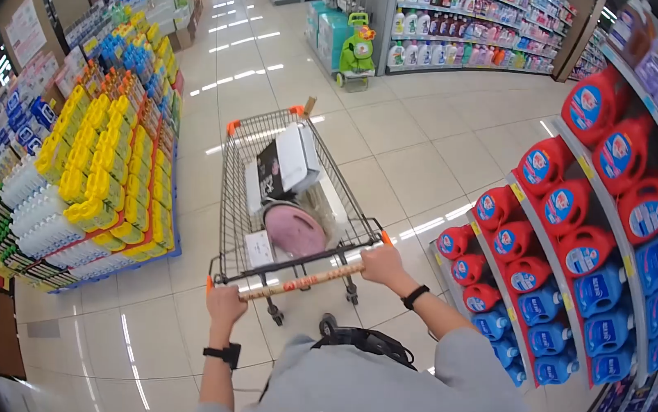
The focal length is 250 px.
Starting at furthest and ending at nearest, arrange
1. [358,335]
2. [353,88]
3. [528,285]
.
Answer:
[353,88], [528,285], [358,335]

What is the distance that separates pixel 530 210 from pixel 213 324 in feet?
3.672

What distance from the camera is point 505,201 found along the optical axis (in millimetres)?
997

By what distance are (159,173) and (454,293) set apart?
86.61 inches

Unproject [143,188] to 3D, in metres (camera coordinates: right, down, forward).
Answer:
(-1.150, -0.106, 1.247)

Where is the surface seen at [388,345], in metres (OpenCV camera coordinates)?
(0.138, 0.323, 0.510)

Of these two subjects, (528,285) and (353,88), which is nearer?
(528,285)

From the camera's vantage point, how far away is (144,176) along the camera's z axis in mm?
1277

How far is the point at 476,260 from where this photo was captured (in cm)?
120.0

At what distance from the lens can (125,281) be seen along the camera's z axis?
1.560m

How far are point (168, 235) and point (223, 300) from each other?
49.47 inches

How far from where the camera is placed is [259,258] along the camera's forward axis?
1042 millimetres

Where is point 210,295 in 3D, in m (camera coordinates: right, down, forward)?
(-0.295, 0.222, 0.548)

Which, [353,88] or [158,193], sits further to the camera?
[353,88]

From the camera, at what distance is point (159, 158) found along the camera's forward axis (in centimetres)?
154.0

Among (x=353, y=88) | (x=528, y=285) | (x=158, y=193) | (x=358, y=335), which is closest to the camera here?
(x=358, y=335)

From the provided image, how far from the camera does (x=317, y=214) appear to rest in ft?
3.592

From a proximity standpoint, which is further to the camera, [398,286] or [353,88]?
[353,88]

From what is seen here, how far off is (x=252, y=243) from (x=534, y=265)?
1.317 metres

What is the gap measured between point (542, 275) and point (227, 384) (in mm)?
1268

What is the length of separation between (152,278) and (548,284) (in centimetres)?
252.3

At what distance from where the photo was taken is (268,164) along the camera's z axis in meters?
1.142

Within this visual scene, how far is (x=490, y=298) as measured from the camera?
43.82 inches
